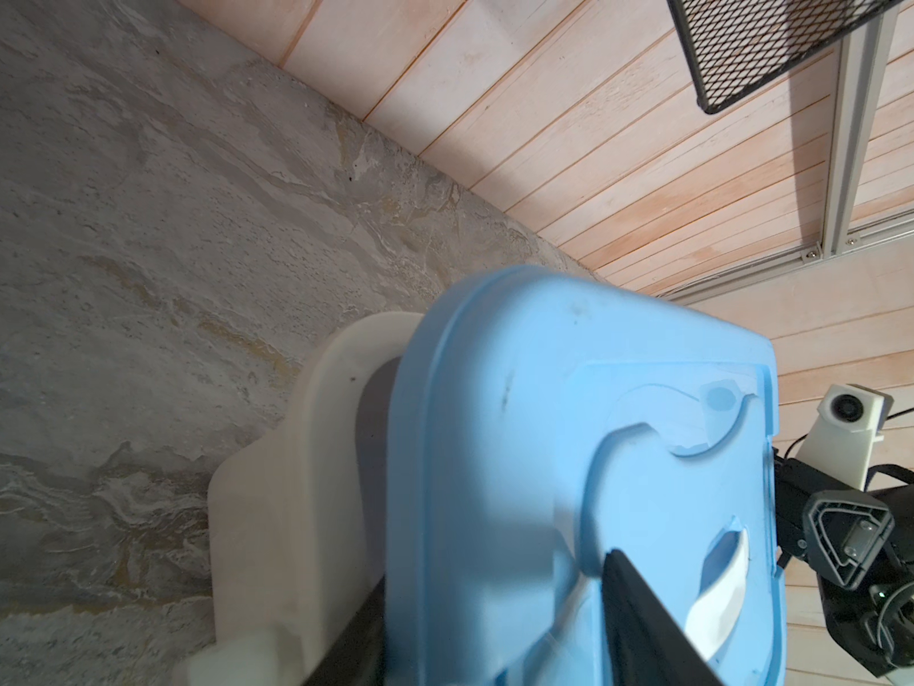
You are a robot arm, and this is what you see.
* **the blue lid vert. offset from the gripper's centerline, wrist cam:** up 0.031 m
* **gripper approach distance the blue lid:** 0.014 m
* **the blue lid offset from gripper (L/R):** right 0.019 m
